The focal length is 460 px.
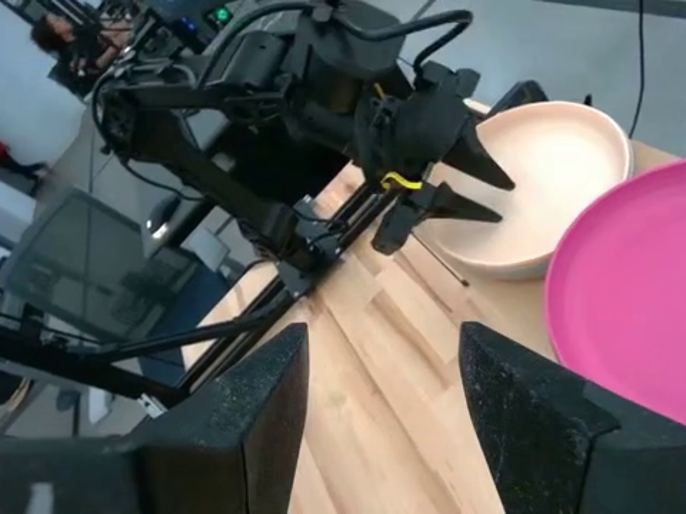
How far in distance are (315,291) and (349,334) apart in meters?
0.132

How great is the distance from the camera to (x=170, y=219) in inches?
48.91

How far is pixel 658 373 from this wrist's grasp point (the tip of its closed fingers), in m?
0.278

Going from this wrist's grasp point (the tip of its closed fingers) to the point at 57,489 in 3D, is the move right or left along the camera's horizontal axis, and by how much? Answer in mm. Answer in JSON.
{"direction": "left", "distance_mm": 33}

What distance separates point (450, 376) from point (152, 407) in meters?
0.527

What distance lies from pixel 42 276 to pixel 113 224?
0.984 feet

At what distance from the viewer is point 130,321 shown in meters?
1.876

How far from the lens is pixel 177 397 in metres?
0.850

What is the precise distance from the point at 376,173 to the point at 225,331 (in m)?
0.510

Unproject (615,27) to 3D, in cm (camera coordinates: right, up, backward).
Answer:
(109.7, 92.5, -184.6)

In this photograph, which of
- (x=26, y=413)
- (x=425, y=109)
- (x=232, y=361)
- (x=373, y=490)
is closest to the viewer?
(x=425, y=109)

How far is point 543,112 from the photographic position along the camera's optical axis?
47.4 centimetres

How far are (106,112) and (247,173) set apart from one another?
2.336 feet

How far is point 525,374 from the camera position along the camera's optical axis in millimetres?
77

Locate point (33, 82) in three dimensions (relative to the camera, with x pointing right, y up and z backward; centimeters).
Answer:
(-301.3, 170.6, -448.5)

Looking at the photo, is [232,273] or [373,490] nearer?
[373,490]

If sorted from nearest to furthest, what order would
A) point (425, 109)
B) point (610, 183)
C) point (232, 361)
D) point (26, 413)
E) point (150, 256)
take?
point (425, 109)
point (610, 183)
point (232, 361)
point (150, 256)
point (26, 413)

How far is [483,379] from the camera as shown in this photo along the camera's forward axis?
0.091m

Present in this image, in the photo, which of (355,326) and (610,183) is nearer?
(610,183)

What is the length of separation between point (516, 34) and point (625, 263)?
2.231 meters

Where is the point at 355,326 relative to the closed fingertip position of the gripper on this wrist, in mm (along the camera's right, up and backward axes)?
(8, -90, -624)

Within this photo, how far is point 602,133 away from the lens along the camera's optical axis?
1.438ft

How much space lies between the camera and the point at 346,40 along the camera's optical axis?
34.0 centimetres

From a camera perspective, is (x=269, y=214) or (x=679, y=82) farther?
(x=679, y=82)

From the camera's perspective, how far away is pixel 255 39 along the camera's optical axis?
1.343 feet

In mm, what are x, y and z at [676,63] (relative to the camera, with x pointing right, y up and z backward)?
(1160, 673, -1589)

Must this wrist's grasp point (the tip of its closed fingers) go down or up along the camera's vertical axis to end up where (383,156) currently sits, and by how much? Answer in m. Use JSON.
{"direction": "up", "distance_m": 0.108}
